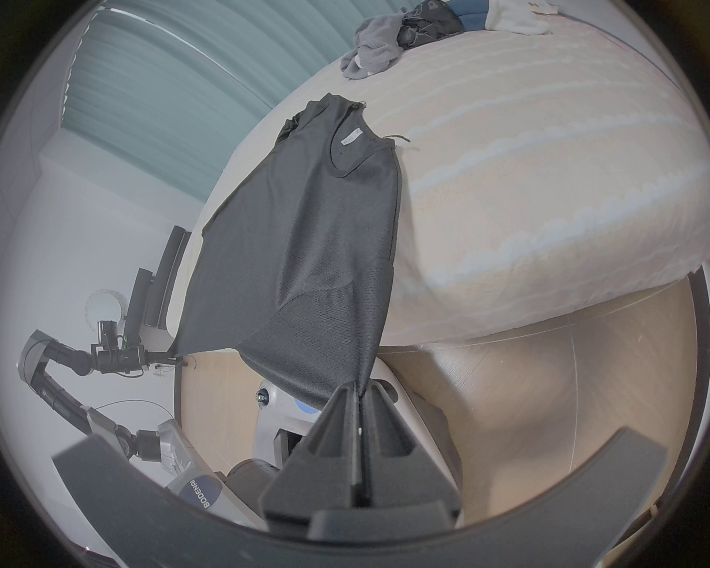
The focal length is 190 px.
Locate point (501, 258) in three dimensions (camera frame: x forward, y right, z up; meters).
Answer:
(0.105, 0.096, 0.017)

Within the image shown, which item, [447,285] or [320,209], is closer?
[447,285]

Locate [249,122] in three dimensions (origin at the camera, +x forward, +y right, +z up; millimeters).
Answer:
(1231, -923, 1424)

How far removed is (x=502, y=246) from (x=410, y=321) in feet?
0.338

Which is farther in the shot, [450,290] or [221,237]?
[221,237]

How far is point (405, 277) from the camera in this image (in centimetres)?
13.7

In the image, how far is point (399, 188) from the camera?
148 mm

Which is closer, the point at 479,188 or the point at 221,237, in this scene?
the point at 479,188

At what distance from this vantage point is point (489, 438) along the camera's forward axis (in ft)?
1.047

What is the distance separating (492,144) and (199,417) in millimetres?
2120

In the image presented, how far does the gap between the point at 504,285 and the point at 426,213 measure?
0.257 ft

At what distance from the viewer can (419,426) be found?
0.251 meters

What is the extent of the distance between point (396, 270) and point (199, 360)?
202.9cm

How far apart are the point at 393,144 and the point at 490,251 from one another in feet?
0.460

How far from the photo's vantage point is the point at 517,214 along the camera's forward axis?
0.096 metres

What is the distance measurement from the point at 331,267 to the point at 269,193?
23.2 centimetres

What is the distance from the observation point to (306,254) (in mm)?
185

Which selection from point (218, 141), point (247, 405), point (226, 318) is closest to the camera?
point (226, 318)

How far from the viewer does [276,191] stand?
11.04 inches

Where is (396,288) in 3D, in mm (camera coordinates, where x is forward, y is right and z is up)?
(143, 32, -3)

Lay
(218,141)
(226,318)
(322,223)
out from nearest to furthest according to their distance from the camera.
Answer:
(322,223) < (226,318) < (218,141)

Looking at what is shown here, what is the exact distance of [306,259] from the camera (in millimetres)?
183

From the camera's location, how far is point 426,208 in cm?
13.1
